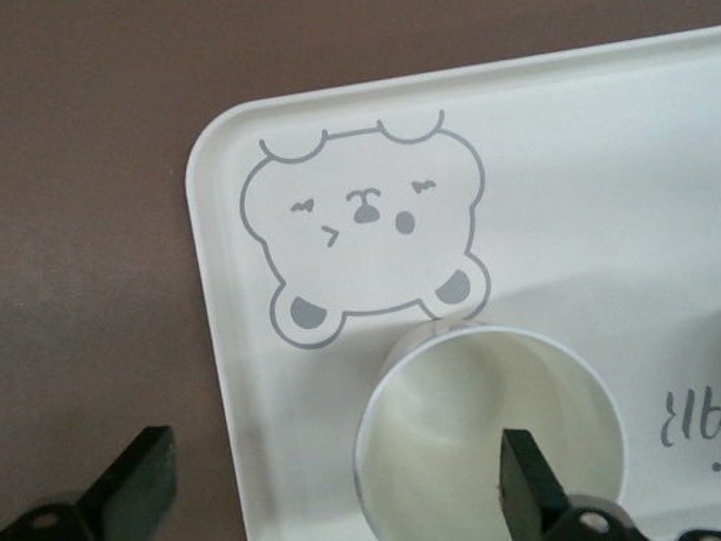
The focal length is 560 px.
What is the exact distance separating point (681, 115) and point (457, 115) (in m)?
0.10

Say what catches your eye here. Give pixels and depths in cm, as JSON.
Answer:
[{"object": "tray", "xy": [598, 145], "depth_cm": 23.1}]

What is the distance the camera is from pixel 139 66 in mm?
235

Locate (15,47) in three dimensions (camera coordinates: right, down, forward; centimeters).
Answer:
(-14.8, -9.5, 23.5)

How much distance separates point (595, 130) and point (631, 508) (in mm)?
164

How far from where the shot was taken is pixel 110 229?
0.783ft

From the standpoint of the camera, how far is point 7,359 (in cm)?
24.2

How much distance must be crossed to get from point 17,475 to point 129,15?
0.671ft

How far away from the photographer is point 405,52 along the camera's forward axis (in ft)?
0.76

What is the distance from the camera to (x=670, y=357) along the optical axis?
0.773 feet

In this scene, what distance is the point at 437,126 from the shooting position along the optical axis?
0.23m

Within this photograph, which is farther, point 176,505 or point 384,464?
point 176,505

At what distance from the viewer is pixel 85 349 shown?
0.792 ft

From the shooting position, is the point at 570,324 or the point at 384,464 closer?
the point at 384,464

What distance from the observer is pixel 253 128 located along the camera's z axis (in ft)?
0.76

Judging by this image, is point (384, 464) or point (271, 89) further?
point (271, 89)

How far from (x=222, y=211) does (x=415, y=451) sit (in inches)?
5.04

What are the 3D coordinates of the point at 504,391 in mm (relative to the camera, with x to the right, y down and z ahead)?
(61, 51, 235)
